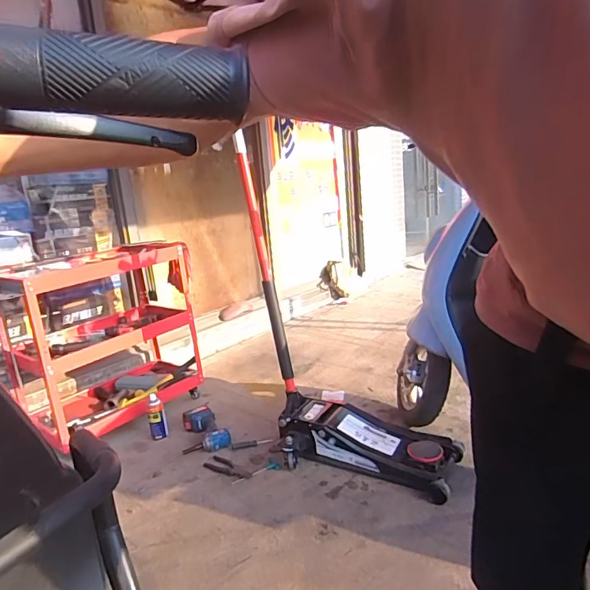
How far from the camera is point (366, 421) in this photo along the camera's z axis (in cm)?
160.0

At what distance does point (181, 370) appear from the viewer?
208.0cm

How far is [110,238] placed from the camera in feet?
7.32

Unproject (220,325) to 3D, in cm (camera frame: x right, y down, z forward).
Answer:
(-43.7, 18.1, 268.2)

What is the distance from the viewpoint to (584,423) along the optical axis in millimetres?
515

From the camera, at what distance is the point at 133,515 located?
138.7 cm

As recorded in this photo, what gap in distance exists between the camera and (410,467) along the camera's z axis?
1.40 metres

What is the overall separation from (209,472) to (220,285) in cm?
136.3

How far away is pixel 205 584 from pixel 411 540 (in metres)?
0.54

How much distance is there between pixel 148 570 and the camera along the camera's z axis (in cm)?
119.4

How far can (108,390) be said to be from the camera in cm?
206.8

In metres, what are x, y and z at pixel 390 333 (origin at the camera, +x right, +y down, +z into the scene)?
(0.551, 0.223, 2.614)

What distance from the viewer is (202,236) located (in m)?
2.59

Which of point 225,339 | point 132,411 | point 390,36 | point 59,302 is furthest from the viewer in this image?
point 225,339

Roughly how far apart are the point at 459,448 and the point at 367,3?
4.816ft

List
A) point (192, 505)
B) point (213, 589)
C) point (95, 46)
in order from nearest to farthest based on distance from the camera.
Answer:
point (95, 46) → point (213, 589) → point (192, 505)

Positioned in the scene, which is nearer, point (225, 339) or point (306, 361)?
point (306, 361)

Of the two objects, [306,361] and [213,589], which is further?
[306,361]

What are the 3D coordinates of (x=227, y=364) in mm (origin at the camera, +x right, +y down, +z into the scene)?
(-373, 383, 2521)

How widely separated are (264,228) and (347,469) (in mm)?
852

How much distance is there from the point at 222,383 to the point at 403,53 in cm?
214.0

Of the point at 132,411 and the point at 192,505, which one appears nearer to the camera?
the point at 192,505

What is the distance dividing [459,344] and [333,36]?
1260 mm
